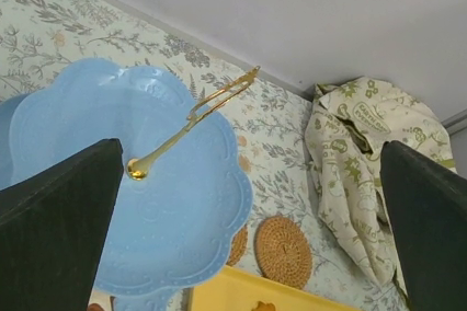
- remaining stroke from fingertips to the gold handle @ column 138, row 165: 7.0 cm
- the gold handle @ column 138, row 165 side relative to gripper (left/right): left
